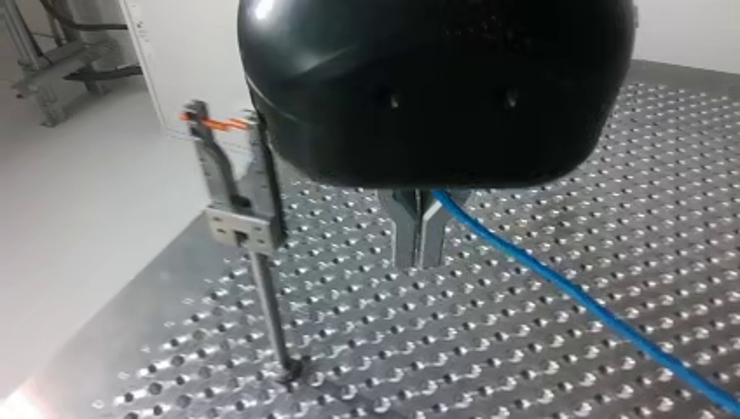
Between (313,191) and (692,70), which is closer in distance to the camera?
(313,191)

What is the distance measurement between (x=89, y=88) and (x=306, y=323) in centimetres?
203.5

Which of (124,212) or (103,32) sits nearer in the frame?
(124,212)

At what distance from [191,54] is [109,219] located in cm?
52.4

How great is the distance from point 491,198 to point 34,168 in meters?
1.725

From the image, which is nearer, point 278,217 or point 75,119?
point 278,217

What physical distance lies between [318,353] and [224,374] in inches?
2.17

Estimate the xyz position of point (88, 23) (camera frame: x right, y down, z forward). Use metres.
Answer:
(-1.010, -0.698, 1.880)

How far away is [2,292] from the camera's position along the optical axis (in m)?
1.307

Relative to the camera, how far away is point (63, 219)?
150.2cm

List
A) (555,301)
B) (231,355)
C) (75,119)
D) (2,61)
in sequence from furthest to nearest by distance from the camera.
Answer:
(2,61), (75,119), (555,301), (231,355)

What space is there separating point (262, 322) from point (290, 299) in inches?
0.95

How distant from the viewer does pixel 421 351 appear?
0.318 m

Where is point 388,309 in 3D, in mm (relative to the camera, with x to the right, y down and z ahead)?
(9, 57, 344)

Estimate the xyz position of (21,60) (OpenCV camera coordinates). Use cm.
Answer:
(-115.8, -53.0, 174.5)

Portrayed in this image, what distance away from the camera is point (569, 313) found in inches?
13.34

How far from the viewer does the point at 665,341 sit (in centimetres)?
32.2

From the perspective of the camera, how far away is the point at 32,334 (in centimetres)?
121.9

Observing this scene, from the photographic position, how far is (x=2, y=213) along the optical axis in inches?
59.99

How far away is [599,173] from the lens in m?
0.454

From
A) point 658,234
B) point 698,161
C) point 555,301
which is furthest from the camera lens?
point 698,161

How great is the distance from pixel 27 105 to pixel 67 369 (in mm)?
2083

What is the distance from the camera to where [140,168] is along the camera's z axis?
167.8cm
